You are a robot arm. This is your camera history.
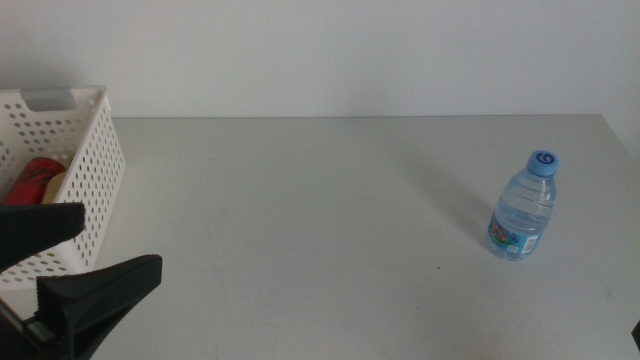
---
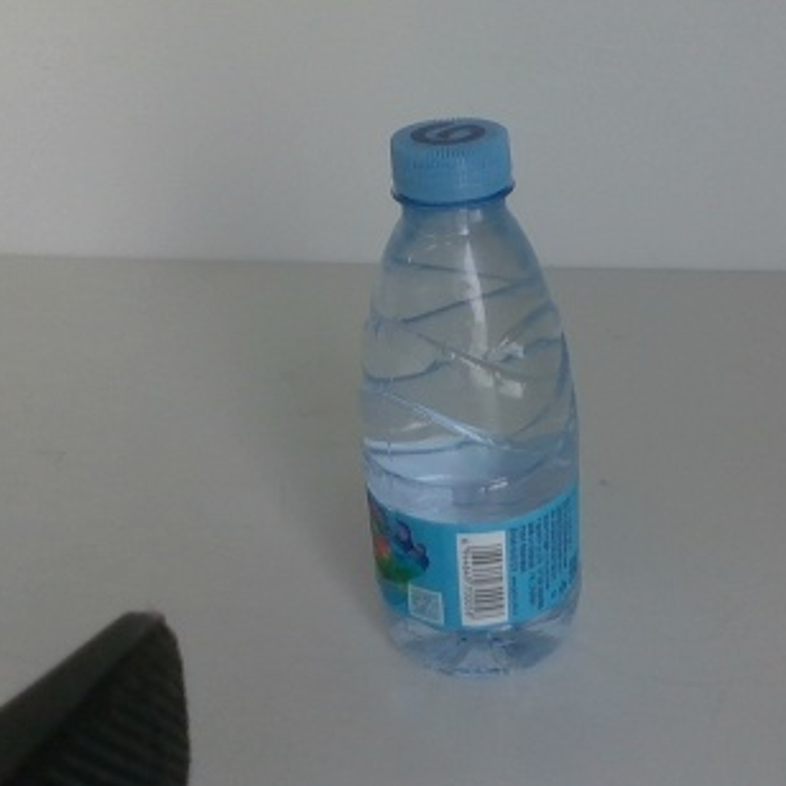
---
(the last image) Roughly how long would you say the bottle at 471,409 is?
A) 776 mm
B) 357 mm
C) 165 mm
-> C
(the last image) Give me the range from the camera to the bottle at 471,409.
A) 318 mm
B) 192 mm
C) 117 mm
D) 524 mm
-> A
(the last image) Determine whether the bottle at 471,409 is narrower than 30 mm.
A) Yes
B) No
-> B
